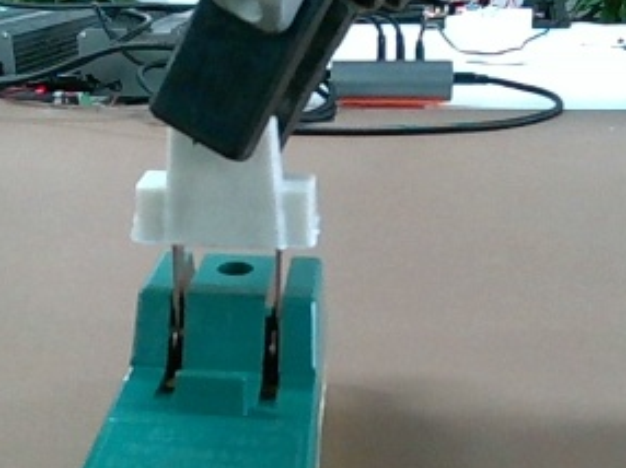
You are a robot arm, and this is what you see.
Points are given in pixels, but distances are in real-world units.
what is distance between the point at 14,276 and the point at 600,320
Roughly is fine. About 0.22 metres apart.
I'd like the distance from the camera to the point at 307,445. Roughly is fine. That's 0.17 metres.
Work out how far the point at 311,464 is from the camera's viewpoint. Roughly is fine. Depth: 0.16 metres.
Range to the point at 44,394? Roughly is fine. That's 0.24 metres.
How far from the point at 550,418 is the point at 311,464? Roughly is fine. Approximately 0.09 metres.
Seen from the camera, which is farther off, the point at 309,22 or the point at 550,418? My answer is the point at 550,418.
From the camera, how far is the point at 600,320? Roughly is fine. 0.29 metres from the camera.
